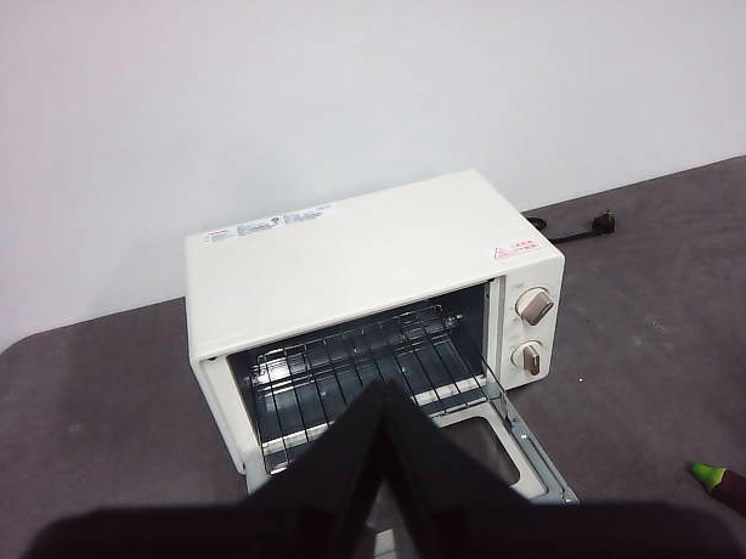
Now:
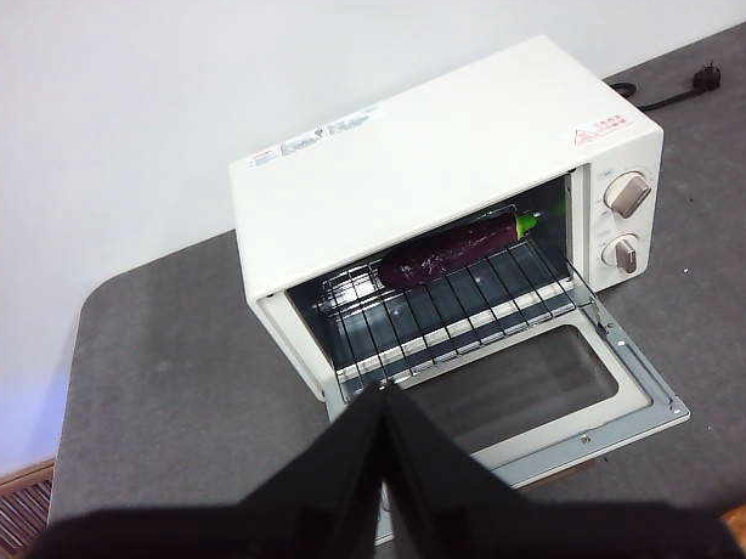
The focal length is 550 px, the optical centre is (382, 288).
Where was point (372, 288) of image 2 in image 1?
[305, 367]
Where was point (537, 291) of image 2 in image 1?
[456, 383]
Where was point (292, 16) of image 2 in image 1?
[261, 119]
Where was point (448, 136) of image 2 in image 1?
[390, 238]
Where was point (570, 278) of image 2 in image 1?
[484, 375]
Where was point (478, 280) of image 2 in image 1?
[404, 369]
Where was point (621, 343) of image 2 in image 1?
[524, 436]
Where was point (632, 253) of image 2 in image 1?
[536, 357]
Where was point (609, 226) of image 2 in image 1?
[518, 332]
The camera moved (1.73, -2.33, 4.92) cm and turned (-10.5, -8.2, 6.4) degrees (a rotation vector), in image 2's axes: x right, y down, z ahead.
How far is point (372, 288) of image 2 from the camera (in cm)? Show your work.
Same point in image 1: (305, 367)
Lens distortion: small
Without the rotation = (305, 367) rotated by (10.5, 8.2, -6.4) degrees = (388, 269)
Parallax in y = 269 - 288 = -19 px
Pixels from centre = 269 - 288 = -19 px
Depth = (focal length * move down - pixels from centre * move ahead) / parallax = (550 * (-2.33) - (-19) * 4.92) / (-19) = (-1281.5 - (-93.48)) / (-19) = -1188.02 / (-19) = 62.5 cm
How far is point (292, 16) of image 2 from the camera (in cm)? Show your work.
Same point in image 1: (261, 119)
Lens distortion: small
Without the rotation = (261, 119) rotated by (10.5, 8.2, -6.4) degrees = (311, 18)
Parallax in x = 311 - 292 = 19 px
Pixels from centre = 311 - 382 = -71 px
Depth = (focal length * move right - pixels from centre * move ahead) / parallax = (550 * 1.73 - (-71) * 4.92) / 19 = (951.5 - (-349.32)) / 19 = 1300.82 / 19 = 68.5 cm
